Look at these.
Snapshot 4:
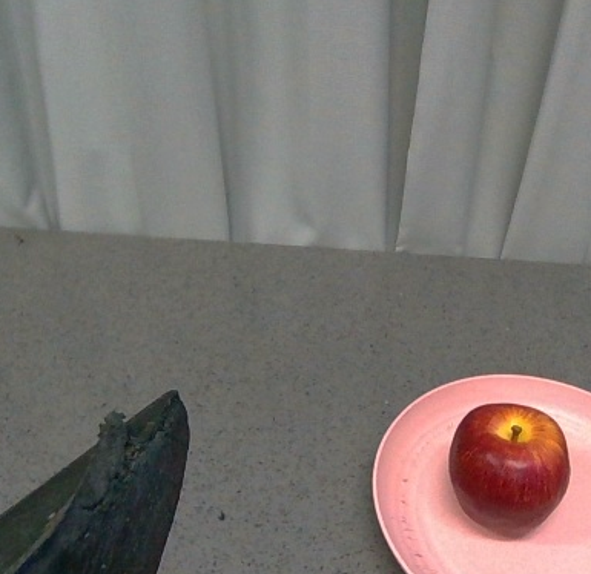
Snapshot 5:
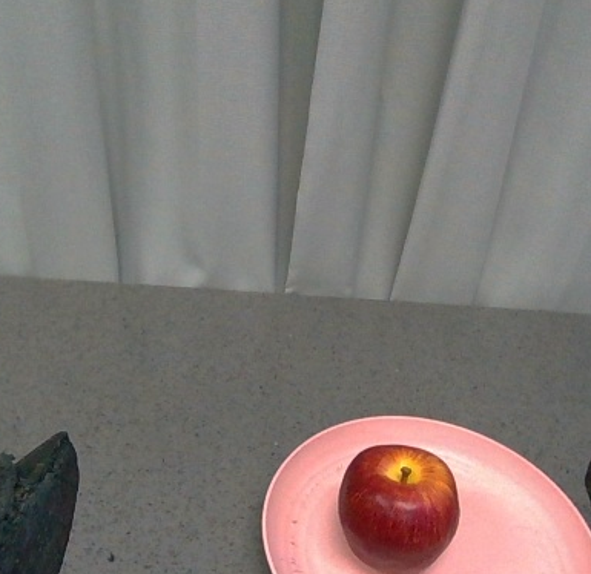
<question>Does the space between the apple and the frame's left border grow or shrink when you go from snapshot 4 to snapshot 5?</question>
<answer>shrink</answer>
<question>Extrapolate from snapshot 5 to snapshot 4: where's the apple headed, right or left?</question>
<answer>right</answer>
